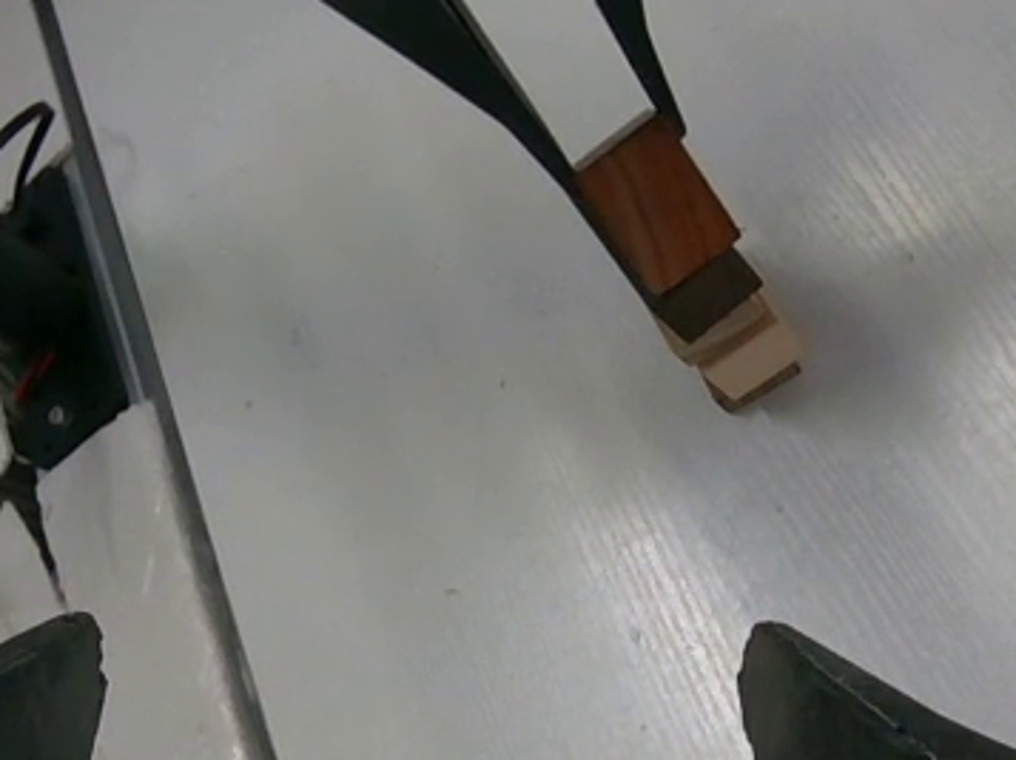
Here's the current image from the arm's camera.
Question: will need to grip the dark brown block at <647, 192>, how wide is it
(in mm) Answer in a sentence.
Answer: A grasp on the dark brown block at <647, 192> requires a jaw opening of about 30 mm.

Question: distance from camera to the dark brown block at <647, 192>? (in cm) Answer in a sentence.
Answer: From the viewpoint of this photo, the dark brown block at <647, 192> is 31.3 cm away.

